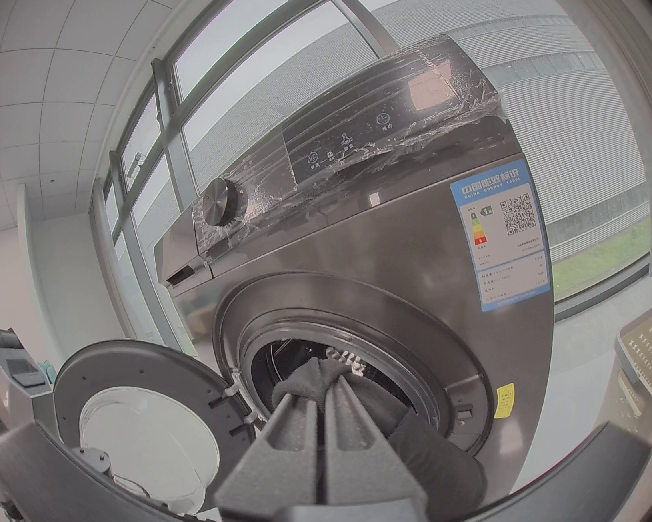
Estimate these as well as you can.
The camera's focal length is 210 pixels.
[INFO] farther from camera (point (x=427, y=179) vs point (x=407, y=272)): point (x=407, y=272)
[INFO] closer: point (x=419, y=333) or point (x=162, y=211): point (x=419, y=333)
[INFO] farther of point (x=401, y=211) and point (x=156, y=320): point (x=156, y=320)
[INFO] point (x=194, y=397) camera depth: 29.4 centimeters
